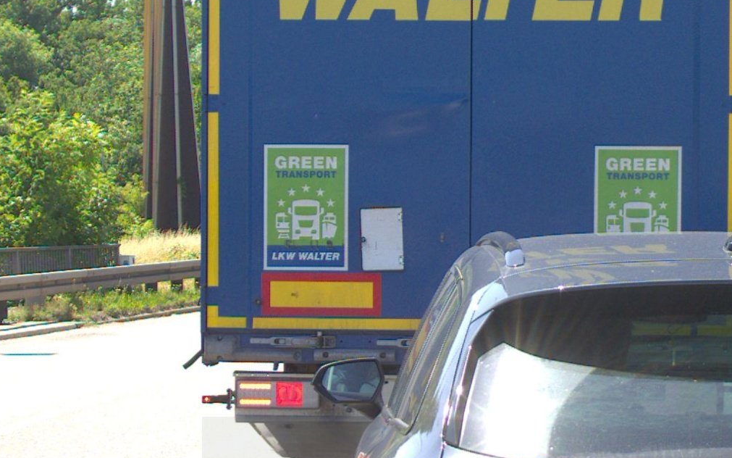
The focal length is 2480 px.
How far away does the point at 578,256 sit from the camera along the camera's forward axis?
5799 mm

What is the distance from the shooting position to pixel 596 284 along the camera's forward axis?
505 centimetres

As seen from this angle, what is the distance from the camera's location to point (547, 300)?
4.84m

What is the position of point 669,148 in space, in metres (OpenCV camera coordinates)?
(1.40, -0.37, 11.40)

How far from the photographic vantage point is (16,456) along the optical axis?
51.5 feet

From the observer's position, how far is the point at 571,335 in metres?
4.65

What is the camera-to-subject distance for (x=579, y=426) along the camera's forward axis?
438 centimetres

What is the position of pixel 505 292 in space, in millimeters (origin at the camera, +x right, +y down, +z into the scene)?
(281, 127, 5000)

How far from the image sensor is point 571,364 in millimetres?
4670

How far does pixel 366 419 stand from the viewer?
7142 millimetres

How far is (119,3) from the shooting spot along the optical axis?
1170 centimetres
